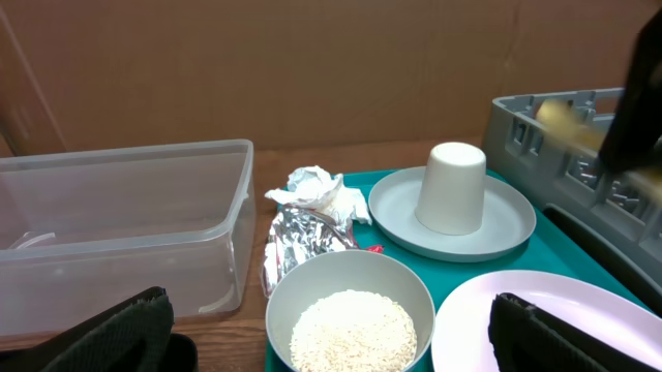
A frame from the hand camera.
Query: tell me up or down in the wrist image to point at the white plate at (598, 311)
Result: down
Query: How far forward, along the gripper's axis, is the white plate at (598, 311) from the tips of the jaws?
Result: approximately 5.1 inches
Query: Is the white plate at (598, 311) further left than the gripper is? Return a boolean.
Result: false
